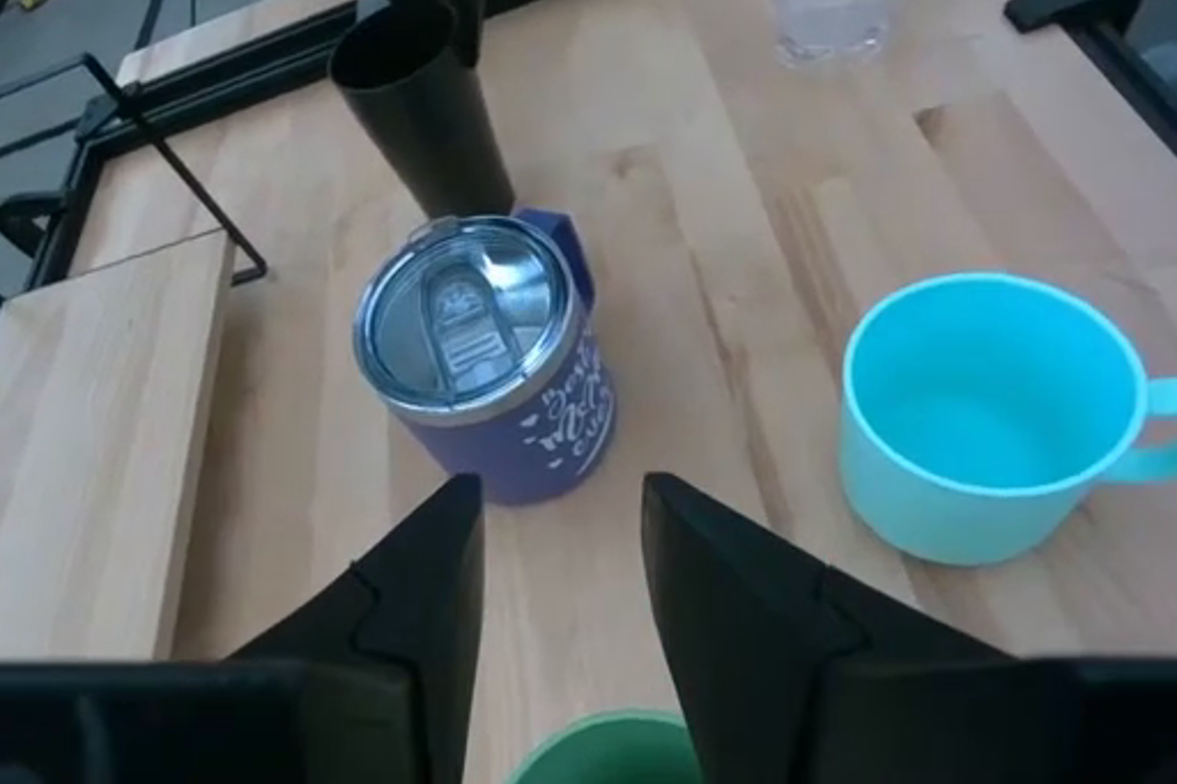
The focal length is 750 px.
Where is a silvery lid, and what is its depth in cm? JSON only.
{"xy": [463, 316], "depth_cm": 31.8}
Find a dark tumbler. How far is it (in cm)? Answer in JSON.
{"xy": [403, 106], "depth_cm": 39.7}
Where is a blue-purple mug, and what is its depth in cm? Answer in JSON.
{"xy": [479, 359], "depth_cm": 30.6}
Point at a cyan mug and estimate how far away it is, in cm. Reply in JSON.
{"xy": [1005, 398], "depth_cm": 29.7}
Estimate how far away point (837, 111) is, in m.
0.442
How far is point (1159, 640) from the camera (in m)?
0.266
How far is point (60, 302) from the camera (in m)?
0.523
